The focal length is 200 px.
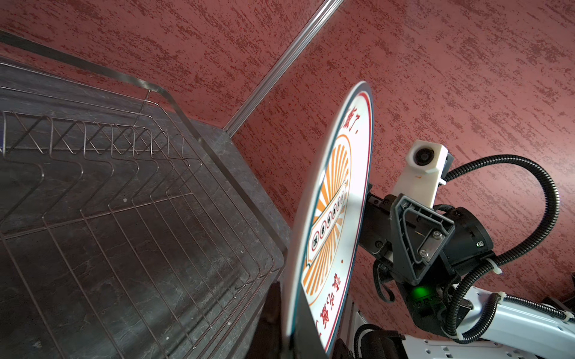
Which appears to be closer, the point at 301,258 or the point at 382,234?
the point at 301,258

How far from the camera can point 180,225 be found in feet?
1.209

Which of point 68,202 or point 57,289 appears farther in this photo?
point 68,202

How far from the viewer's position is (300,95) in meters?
0.760

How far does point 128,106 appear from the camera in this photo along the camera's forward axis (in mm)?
472

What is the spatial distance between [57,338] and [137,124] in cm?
38.8

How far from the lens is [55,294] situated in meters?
0.205

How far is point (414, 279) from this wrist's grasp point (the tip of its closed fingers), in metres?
0.144

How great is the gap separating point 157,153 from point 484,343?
25.38 inches

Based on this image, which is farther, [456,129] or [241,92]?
[241,92]

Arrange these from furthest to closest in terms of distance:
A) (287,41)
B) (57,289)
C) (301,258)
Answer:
(287,41)
(57,289)
(301,258)

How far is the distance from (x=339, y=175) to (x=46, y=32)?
0.552 metres

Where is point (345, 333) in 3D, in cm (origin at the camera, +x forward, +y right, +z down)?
(52.8, 15.9, 38.1)

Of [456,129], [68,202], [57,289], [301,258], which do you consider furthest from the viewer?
[456,129]

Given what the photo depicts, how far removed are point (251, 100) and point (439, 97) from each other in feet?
2.079

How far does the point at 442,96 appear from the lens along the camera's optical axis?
589 millimetres

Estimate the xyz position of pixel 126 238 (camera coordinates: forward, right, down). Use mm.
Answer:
(287, -226, 80)

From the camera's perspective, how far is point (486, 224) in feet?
1.803

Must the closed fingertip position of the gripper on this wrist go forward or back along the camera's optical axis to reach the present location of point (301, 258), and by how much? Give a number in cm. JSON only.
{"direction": "back", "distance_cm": 2.4}

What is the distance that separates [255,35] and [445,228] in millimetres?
669

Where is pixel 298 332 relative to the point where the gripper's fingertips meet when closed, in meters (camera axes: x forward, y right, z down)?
(-0.029, 0.005, -0.004)

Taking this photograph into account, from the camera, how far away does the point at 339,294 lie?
0.191 meters

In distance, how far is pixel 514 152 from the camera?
1.728ft

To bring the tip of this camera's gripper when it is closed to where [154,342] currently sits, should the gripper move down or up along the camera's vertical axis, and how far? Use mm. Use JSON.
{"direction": "down", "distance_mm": 131}

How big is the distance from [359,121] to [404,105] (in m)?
0.589

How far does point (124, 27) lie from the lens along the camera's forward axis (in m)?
0.410

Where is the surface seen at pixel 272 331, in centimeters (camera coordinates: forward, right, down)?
(6.6, -0.4, 4.7)
